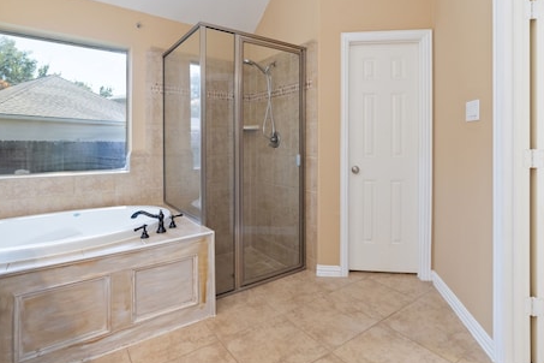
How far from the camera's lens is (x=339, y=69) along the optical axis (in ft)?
7.99

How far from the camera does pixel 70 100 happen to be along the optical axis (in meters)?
2.53

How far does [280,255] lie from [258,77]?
61.4 inches

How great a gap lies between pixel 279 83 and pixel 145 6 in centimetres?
139

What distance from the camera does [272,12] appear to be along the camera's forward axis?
9.89 ft

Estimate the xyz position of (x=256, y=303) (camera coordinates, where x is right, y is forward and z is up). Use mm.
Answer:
(-109, 2249, -851)

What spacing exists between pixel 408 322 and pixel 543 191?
42.5 inches

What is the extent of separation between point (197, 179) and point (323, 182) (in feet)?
3.40

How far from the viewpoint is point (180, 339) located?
72.8 inches

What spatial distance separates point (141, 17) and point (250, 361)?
2.82m

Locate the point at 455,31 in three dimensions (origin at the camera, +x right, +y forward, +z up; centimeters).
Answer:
(123, 193, 101)

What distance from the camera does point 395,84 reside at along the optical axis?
2.43 m

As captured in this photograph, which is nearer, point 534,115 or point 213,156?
point 534,115

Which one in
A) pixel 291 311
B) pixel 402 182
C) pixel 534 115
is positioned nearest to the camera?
pixel 534 115

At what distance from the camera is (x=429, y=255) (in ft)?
8.20

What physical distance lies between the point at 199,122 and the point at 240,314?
1367mm

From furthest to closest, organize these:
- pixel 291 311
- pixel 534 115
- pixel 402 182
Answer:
1. pixel 402 182
2. pixel 291 311
3. pixel 534 115

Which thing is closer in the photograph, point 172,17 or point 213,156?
point 213,156

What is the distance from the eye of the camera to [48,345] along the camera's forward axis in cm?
159

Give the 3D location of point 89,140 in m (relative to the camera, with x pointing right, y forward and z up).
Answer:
(-1.59, 2.64, 0.38)

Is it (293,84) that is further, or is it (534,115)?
(293,84)

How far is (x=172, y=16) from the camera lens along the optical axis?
2746mm

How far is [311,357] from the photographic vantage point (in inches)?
66.6
